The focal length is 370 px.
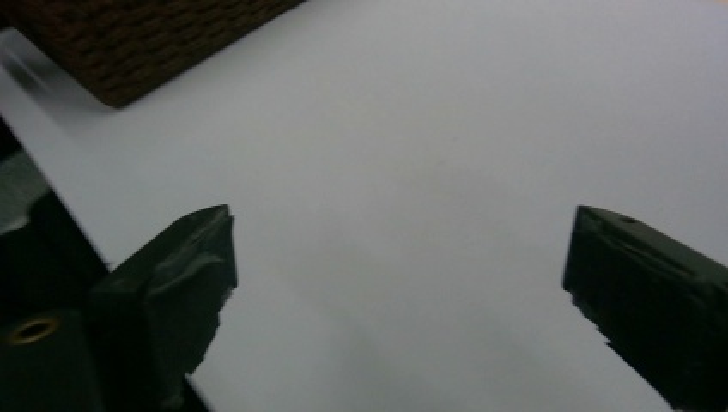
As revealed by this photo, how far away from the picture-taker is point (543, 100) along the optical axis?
0.911 ft

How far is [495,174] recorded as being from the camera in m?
0.24

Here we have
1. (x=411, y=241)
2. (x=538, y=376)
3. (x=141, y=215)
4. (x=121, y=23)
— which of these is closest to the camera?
(x=538, y=376)

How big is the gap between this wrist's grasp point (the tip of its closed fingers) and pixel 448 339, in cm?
10.0

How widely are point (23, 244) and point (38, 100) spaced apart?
132 mm

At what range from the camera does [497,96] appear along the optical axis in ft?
0.93

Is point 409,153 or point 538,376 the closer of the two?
point 538,376

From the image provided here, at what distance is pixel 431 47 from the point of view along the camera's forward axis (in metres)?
0.33

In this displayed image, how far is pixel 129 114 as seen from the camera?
0.32m

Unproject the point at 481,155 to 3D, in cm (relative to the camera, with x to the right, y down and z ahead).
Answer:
(8.0, -3.4, 25.2)

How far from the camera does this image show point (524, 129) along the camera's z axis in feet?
0.86

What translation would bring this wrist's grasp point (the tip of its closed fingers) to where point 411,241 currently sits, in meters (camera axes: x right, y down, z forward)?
(0.019, 0.014, 0.106)

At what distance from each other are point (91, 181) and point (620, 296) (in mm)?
322

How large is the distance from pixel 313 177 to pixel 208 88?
0.15 m

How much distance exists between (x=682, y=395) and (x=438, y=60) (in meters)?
0.30

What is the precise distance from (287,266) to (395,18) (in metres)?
0.28

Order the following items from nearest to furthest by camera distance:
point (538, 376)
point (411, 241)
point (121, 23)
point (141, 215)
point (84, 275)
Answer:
point (538, 376), point (411, 241), point (141, 215), point (121, 23), point (84, 275)

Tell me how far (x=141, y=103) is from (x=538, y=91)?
328 mm

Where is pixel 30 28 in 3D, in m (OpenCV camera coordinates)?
(-0.298, -0.159, 0.333)

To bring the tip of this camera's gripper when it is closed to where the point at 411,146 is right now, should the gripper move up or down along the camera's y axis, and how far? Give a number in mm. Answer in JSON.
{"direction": "up", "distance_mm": 48}

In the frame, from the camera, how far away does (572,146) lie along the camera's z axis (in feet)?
0.82

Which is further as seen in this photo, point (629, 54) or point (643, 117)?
point (629, 54)

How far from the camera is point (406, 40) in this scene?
0.34 meters

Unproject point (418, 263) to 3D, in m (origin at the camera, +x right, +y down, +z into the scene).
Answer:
(0.031, 0.033, 0.210)

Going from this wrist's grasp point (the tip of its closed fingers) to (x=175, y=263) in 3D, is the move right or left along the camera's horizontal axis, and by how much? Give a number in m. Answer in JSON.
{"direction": "left", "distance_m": 0.043}

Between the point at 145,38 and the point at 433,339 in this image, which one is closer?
the point at 433,339

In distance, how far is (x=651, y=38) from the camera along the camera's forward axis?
1.016 ft
